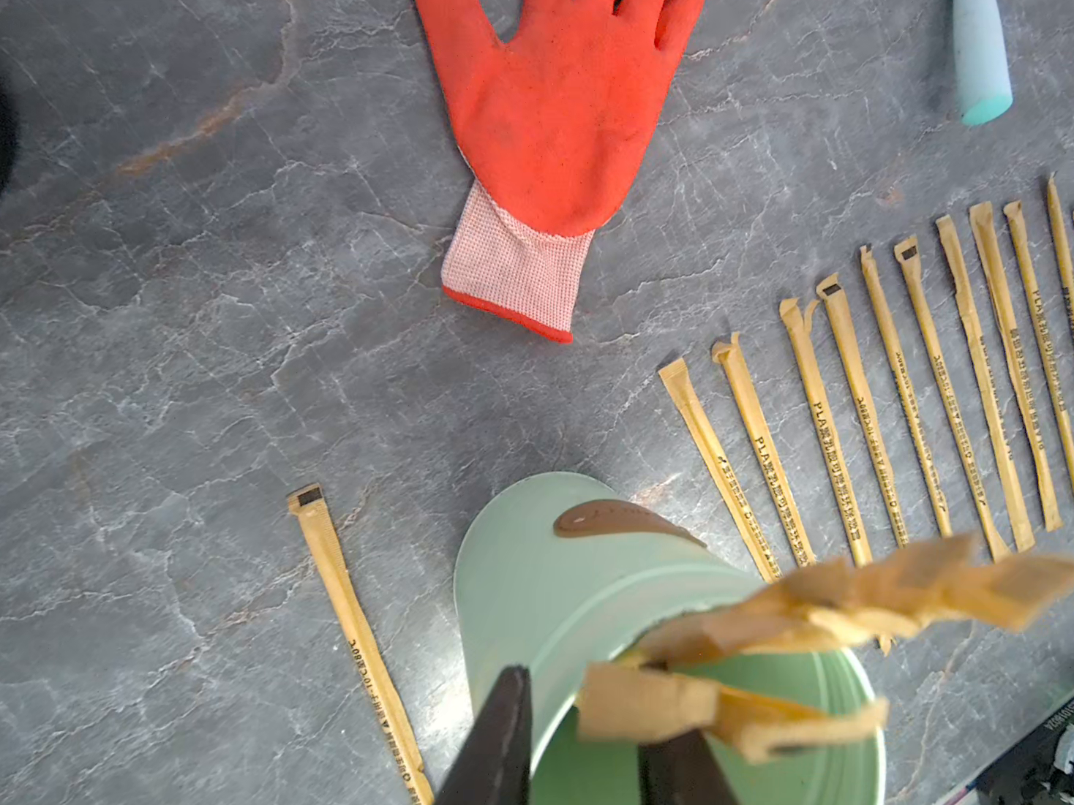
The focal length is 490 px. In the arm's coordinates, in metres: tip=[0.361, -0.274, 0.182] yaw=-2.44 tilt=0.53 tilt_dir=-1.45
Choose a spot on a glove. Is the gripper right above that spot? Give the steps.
Glove: pixel (556, 99)
Where the gripper would land: (481, 520)
Offset right in the image ≈ 0.038 m
Offset up in the image ≈ 0.189 m
Image right, in the arm's axes = (cos(yaw), sin(yaw)) = (cos(-2.44), sin(-2.44)) = (-0.764, -0.645)
Image up, in the arm's axes = (-sin(yaw), cos(yaw)) = (0.645, -0.764)
Move = offset right × image right + offset up × image up = 0.038 × (-0.764, -0.645) + 0.189 × (0.645, -0.764) = (0.093, -0.169) m
New position = tip + move = (0.361, -0.274) + (0.093, -0.169) = (0.454, -0.443) m
Distance to move = √(0.093² + (-0.169)²) = 0.193 m
Lined up (within 0.02 m)? 0.193 ≥ 0.02, so no
